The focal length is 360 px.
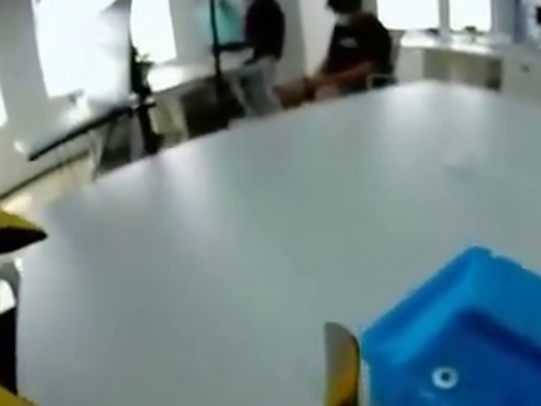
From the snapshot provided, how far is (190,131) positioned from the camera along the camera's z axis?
8.375ft

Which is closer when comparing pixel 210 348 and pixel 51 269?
pixel 210 348

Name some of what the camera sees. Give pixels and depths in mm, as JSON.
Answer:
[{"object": "washer", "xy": [444, 378], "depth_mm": 186}]

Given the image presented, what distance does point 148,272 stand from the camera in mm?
349

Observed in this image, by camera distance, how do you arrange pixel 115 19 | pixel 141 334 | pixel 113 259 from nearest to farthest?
pixel 141 334 → pixel 113 259 → pixel 115 19

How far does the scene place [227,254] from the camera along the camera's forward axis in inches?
13.87

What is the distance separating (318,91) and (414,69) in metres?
1.195

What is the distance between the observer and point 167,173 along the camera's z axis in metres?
0.586

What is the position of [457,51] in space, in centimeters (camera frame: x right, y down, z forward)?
(148.3, -132.2, 248.6)

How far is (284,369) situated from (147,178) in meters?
0.455

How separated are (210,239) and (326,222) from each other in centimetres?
12.6

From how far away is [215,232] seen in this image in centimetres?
39.3

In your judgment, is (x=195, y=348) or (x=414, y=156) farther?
(x=414, y=156)

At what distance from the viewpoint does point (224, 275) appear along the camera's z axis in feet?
1.060

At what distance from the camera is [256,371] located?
22.5cm

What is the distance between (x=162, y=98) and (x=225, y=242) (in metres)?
1.714

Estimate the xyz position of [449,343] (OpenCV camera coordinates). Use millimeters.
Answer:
(121, 97, 209)

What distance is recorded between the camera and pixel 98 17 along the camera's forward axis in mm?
726
